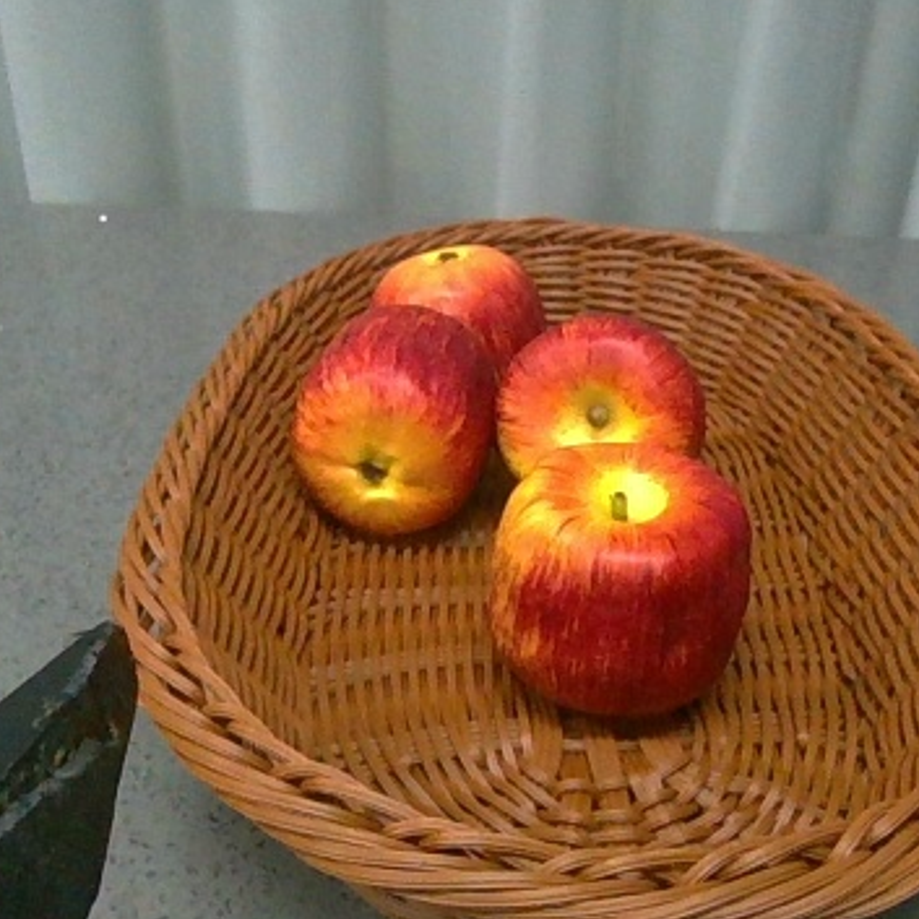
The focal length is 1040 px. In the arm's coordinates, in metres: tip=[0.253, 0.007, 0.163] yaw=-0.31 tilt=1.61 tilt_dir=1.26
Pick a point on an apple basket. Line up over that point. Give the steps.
Apple basket: at (574, 855)
Spot straight below the gripper: below the picture
Offset right in the picture ≈ 0.013 m
Offset up in the picture ≈ 0.044 m
Picture right, in the arm's axes = (cos(yaw), sin(yaw)) = (cos(-0.31), sin(-0.31)) = (0.952, -0.305)
Picture up, in the arm's axes = (-sin(yaw), cos(yaw)) = (0.305, 0.952)
Move = offset right × picture right + offset up × picture up = 0.013 × (0.952, -0.305) + 0.044 × (0.305, 0.952) = (0.026, 0.038) m
Goal = tip + move = (0.253, 0.007) + (0.026, 0.038) = (0.279, 0.045) m
Distance to move = √(0.026² + 0.038²) = 0.046 m
Lined up before moving (within 0.02 m)? 0.046 ≥ 0.02, so no
